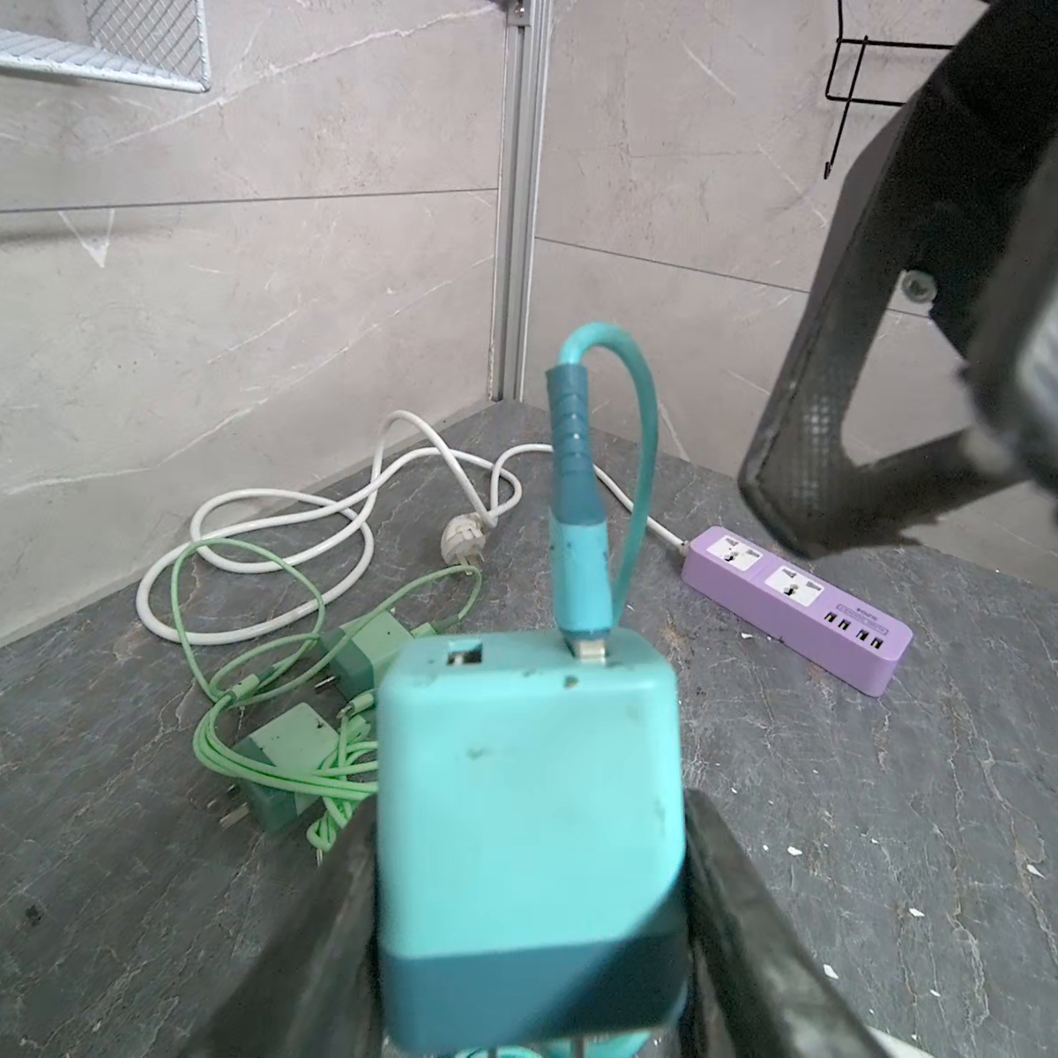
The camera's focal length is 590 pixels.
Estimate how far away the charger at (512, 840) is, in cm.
7.7
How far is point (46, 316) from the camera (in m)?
0.36
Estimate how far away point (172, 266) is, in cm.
41.3
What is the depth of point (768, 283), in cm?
61.1
